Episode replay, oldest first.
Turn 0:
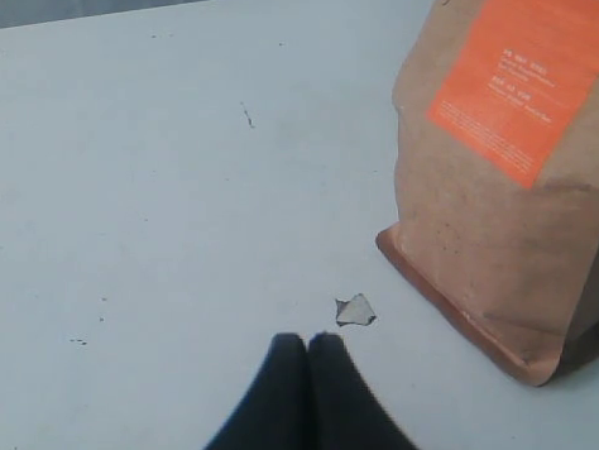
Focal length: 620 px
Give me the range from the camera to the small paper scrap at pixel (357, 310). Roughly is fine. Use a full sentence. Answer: The depth of the small paper scrap at pixel (357, 310) is 32cm.
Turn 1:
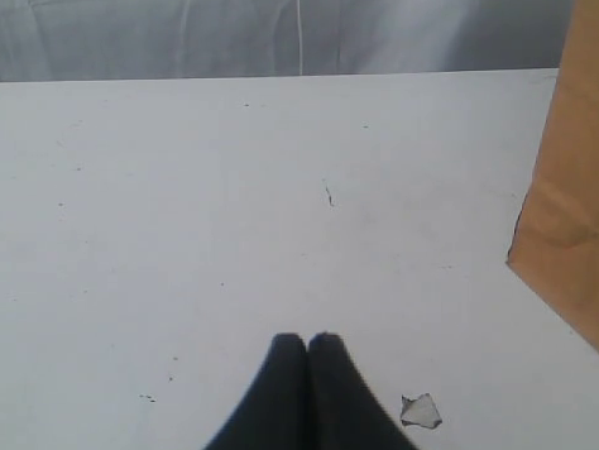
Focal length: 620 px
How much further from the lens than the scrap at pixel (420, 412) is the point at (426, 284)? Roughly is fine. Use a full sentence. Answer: The difference in camera distance, the point at (426, 284) minus the scrap at pixel (420, 412), is 9cm.
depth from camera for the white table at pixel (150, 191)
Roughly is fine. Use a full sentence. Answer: The picture puts the white table at pixel (150, 191) at a depth of 50cm.
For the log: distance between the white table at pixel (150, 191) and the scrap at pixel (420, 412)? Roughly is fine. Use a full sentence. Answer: distance from the white table at pixel (150, 191) to the scrap at pixel (420, 412) is roughly 28cm
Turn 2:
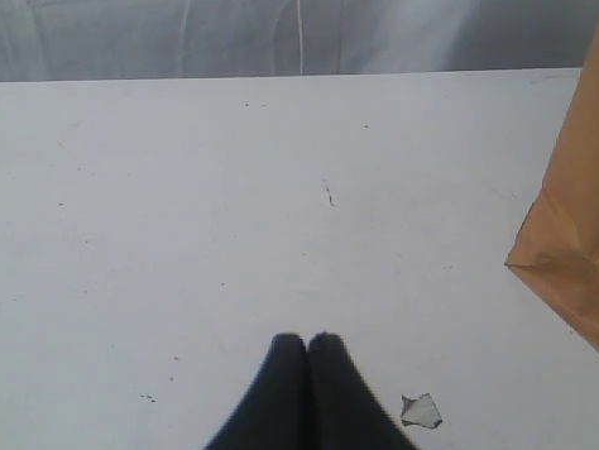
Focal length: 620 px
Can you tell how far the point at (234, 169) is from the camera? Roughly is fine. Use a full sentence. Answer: The camera is separated from the point at (234, 169) by 53cm.
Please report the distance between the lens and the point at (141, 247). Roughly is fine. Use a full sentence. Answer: The picture puts the point at (141, 247) at a depth of 43cm.
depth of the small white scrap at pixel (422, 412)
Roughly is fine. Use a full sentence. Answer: In camera coordinates, the small white scrap at pixel (422, 412) has a depth of 32cm.
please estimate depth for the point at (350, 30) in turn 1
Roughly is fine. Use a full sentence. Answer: In camera coordinates, the point at (350, 30) in turn 1 has a depth of 74cm.
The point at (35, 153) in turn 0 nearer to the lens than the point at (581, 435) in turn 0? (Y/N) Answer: N
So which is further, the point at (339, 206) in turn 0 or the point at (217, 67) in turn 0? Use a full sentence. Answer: As for the point at (339, 206) in turn 0 and the point at (217, 67) in turn 0, the farther away is the point at (217, 67) in turn 0.
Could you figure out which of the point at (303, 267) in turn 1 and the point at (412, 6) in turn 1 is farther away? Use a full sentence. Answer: Of the point at (303, 267) in turn 1 and the point at (412, 6) in turn 1, the one farther from the camera is the point at (412, 6) in turn 1.
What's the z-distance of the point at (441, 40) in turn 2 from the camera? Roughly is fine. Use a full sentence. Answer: In camera coordinates, the point at (441, 40) in turn 2 has a depth of 75cm.
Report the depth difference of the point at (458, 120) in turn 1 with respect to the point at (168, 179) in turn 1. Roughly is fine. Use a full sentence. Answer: The distance from the camera to the point at (458, 120) in turn 1 minus the distance to the point at (168, 179) in turn 1 comes out to 11cm.
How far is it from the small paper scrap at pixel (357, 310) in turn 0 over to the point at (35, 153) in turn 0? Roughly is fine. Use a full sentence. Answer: A string stretched from the small paper scrap at pixel (357, 310) in turn 0 to the point at (35, 153) in turn 0 would measure 28cm.
